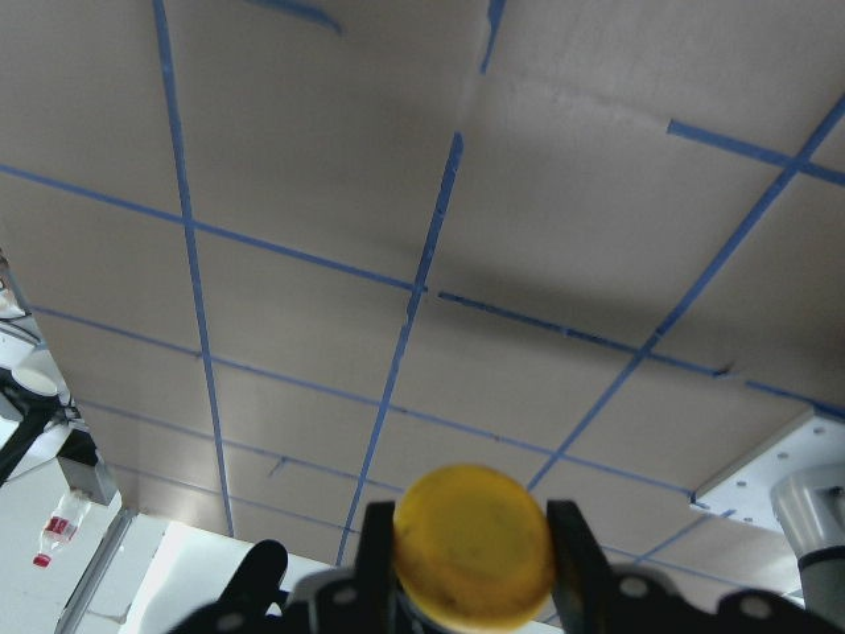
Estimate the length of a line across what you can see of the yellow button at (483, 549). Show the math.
Physical span ≈ 3.6 cm
Edge pixels: (394, 549), (552, 549)
Span in pixels = 552 - 394 = 158 px
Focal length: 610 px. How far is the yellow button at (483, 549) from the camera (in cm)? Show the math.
Depth = focal length · physical span / span in pixels = 610 · 3.6 / 158 = 13.9 cm
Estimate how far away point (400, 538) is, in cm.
13.9
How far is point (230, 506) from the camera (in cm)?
120.6
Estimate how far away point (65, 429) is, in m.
1.199
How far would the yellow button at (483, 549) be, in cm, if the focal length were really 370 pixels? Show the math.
Depth = focal length · physical span / span in pixels = 370 · 3.6 / 158 = 8.4 cm
